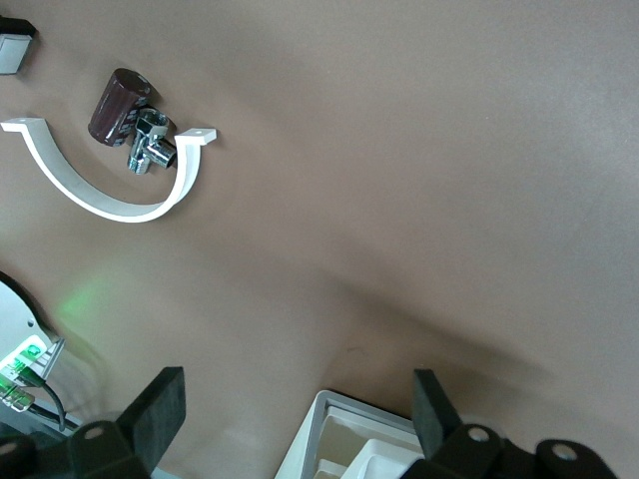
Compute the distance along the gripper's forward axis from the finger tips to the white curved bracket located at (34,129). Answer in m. Still 0.197 m.
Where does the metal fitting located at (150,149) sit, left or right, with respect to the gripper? Left.
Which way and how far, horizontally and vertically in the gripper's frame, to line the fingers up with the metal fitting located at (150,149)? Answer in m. It's 0.138 m left and 0.128 m up.
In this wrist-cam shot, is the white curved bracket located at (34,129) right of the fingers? no
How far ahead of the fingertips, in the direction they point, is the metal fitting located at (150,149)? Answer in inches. About 7.0 in, forward only.
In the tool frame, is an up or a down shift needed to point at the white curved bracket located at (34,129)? Go up.
